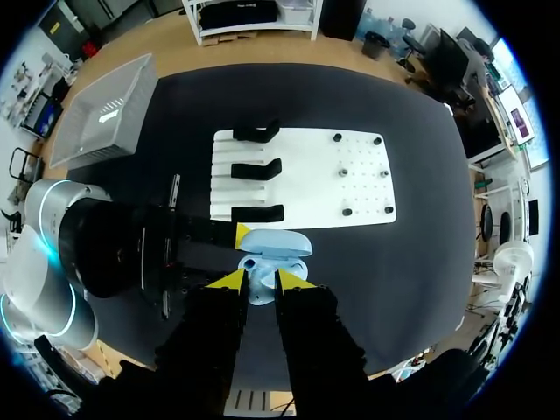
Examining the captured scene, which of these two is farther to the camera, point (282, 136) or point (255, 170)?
point (282, 136)

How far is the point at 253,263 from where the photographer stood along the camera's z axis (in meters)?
0.125

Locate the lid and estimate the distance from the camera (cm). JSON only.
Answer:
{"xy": [276, 244], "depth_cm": 11.9}

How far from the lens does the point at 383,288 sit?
245 mm

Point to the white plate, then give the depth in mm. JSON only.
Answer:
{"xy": [324, 179], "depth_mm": 268}

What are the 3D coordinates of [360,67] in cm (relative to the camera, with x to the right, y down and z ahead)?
(82.7, -123.6, 118.2)

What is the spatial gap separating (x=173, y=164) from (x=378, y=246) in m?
0.362

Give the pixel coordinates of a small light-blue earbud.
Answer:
(258,287)

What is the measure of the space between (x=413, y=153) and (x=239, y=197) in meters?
0.347

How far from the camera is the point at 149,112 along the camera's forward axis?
29.7cm

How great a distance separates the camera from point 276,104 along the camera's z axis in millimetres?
292

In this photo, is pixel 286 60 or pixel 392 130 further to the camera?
pixel 286 60

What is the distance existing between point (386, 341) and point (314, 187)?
1.093ft

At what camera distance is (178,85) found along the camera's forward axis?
307mm

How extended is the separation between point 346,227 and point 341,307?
0.130m

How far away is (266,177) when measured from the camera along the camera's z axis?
0.820ft

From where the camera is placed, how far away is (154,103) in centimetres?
30.0

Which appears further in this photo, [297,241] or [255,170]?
[255,170]

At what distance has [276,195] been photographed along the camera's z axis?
0.264 metres

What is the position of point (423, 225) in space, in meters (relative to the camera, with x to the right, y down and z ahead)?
(0.293, 0.040, 0.259)
